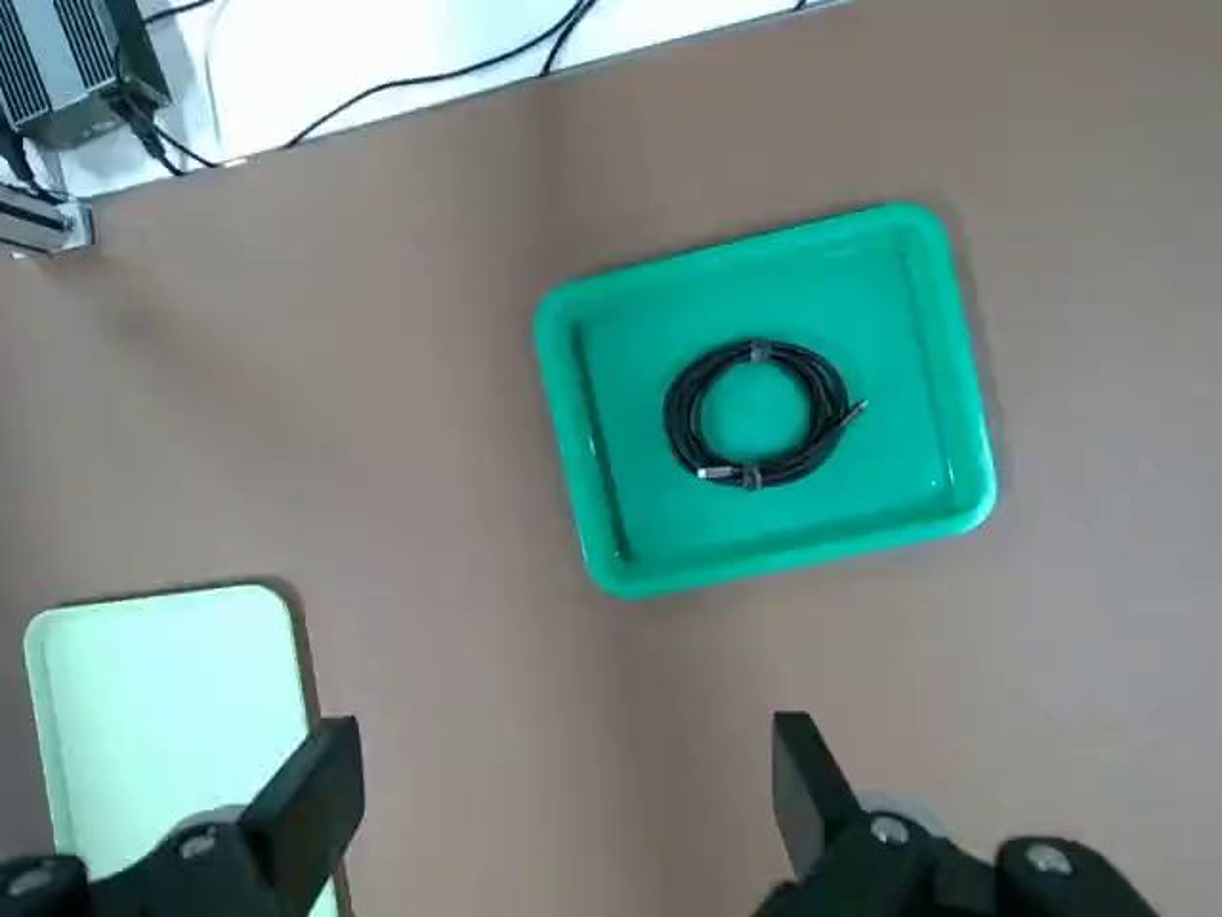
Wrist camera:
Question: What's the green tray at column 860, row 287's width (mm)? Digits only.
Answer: 336

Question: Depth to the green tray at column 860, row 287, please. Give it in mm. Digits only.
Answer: 610

